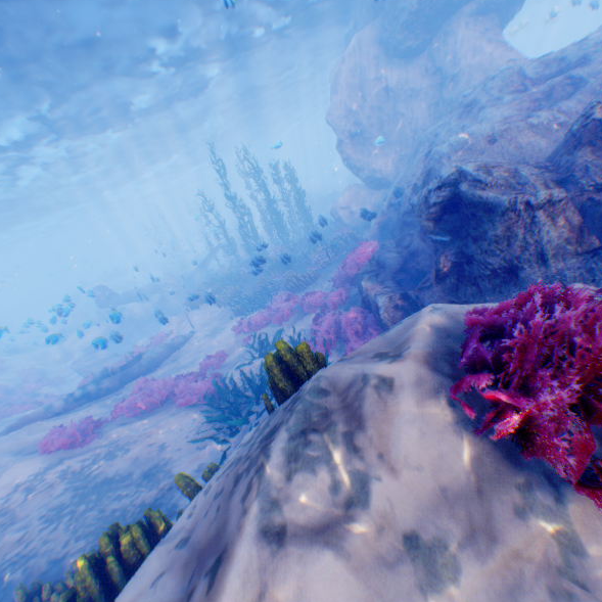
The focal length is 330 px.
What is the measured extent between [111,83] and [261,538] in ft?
70.0

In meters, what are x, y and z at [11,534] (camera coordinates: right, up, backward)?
(-5.82, -4.69, -6.77)

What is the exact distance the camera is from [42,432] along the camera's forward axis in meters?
10.3

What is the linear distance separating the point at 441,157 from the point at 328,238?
447 inches

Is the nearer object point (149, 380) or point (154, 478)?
point (154, 478)

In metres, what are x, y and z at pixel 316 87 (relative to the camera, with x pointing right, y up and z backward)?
(1.64, 22.46, -33.96)

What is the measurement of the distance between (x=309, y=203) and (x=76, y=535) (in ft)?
108

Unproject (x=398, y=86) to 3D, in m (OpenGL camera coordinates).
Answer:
(5.05, 11.13, -16.69)

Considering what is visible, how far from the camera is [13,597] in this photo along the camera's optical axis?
18.2 ft

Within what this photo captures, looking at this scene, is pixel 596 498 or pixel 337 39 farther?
pixel 337 39

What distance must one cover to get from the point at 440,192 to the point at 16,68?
16614 millimetres

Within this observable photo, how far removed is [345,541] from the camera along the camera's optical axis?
5.54ft

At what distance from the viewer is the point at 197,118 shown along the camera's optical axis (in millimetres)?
27460

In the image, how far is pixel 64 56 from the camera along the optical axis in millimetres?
13083

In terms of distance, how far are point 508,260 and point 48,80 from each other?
62.4ft

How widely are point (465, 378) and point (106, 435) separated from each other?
10.6 meters

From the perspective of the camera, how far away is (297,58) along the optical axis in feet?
78.3

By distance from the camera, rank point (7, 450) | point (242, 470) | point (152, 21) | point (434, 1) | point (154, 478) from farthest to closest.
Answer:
point (434, 1) > point (152, 21) > point (7, 450) > point (154, 478) > point (242, 470)

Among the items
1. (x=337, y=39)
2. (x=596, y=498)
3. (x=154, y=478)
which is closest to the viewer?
(x=596, y=498)

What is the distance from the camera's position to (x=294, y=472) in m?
1.94

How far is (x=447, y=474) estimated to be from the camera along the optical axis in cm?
186

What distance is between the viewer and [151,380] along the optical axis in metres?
11.5

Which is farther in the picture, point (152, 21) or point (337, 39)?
point (337, 39)
